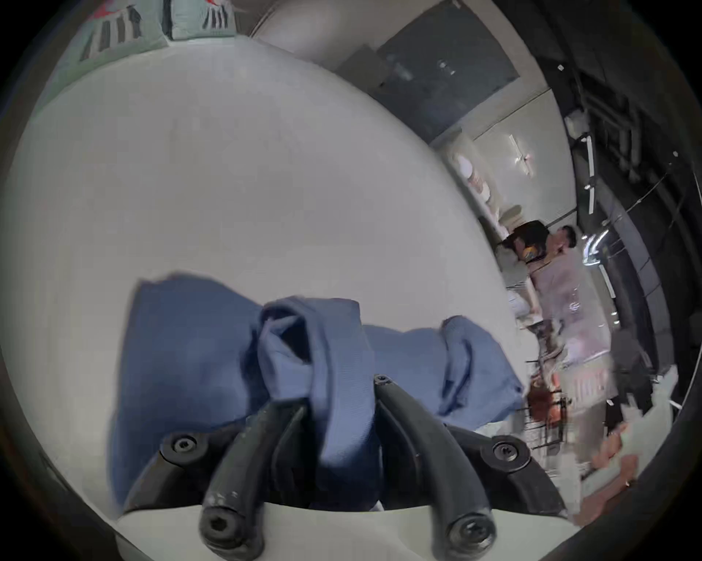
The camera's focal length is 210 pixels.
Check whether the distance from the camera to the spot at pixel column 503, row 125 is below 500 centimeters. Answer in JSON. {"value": true}
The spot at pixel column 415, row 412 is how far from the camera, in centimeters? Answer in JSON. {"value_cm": 6.5}
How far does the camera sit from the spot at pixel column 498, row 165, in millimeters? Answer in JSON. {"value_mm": 2600}
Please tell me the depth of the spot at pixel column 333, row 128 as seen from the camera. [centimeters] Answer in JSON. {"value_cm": 31.7}
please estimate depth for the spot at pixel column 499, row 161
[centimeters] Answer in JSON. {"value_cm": 252.6}
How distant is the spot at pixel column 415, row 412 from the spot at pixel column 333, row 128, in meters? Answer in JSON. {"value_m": 0.420}
